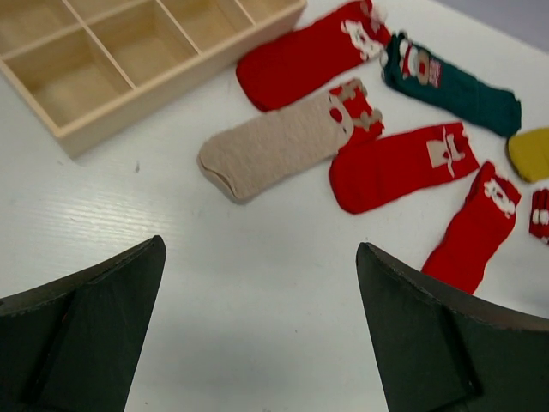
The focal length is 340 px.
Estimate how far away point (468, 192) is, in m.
0.487
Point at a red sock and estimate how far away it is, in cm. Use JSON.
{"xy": [481, 227], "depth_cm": 47.1}
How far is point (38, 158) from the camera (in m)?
0.317
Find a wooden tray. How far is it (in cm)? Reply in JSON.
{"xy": [94, 64], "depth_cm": 34.4}
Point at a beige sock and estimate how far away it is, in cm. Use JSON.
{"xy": [244, 159], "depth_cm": 37.2}
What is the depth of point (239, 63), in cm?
39.6
